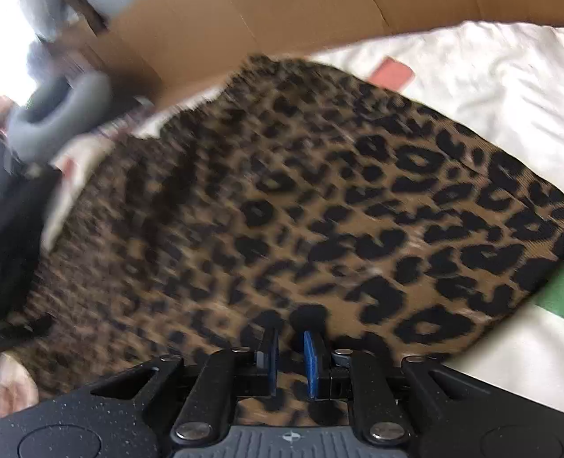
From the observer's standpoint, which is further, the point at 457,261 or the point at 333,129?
the point at 333,129

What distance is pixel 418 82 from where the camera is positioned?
228 mm

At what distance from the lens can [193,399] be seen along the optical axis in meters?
0.07

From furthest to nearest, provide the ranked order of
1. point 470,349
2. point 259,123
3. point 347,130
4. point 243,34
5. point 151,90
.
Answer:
1. point 151,90
2. point 243,34
3. point 259,123
4. point 347,130
5. point 470,349

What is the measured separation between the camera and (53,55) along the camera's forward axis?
1.856 ft

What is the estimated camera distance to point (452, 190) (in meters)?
0.17

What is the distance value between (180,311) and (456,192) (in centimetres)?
19.3

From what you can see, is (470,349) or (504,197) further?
(504,197)

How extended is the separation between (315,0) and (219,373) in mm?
439

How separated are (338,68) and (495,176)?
194 millimetres

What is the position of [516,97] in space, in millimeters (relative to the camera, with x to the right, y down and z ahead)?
(162, -96, 171)

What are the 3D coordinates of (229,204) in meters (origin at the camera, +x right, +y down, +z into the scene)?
(-0.040, -0.019, 0.251)

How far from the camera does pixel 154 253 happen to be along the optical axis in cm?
27.1

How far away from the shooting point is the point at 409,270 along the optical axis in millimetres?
152

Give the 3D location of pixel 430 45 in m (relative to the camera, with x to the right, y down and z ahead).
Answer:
(0.135, -0.173, 0.246)

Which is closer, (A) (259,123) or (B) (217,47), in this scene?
(A) (259,123)

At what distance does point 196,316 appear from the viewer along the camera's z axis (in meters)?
0.21

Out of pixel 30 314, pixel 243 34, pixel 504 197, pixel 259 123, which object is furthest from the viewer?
pixel 243 34

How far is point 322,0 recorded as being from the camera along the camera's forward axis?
0.35 metres

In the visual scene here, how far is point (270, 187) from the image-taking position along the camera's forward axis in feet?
0.78

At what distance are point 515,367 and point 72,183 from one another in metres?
0.58

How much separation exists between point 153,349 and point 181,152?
20.3 cm

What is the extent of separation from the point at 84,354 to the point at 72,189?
0.31 metres
